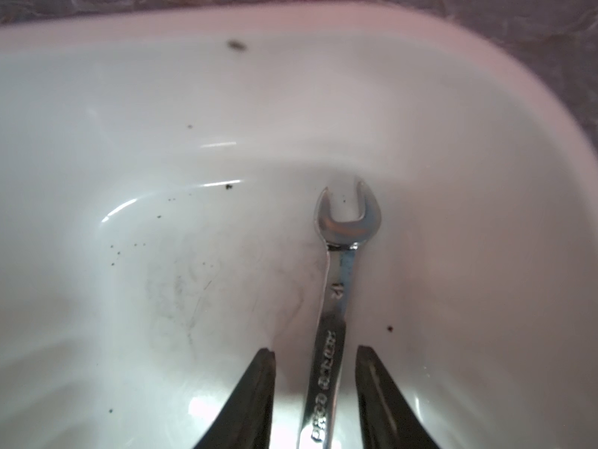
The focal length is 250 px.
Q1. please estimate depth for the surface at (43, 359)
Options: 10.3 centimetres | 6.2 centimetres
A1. 10.3 centimetres

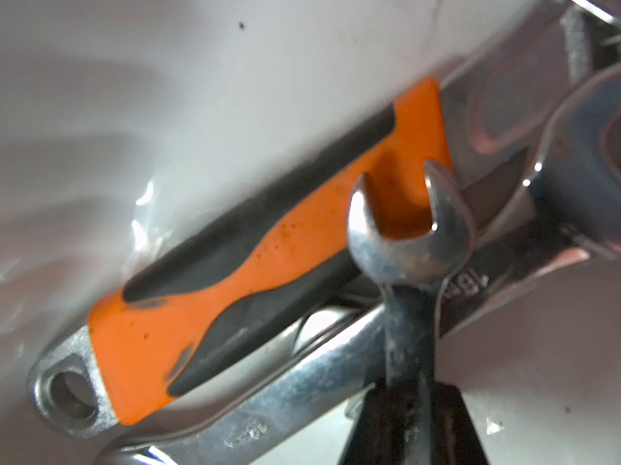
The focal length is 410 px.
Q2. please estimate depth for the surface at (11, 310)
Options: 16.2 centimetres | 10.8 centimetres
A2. 10.8 centimetres

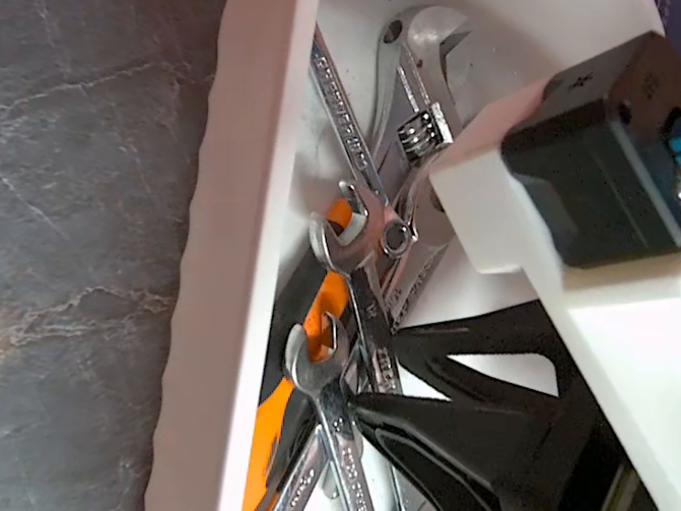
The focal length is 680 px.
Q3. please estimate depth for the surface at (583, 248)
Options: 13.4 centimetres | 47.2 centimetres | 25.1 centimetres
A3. 13.4 centimetres

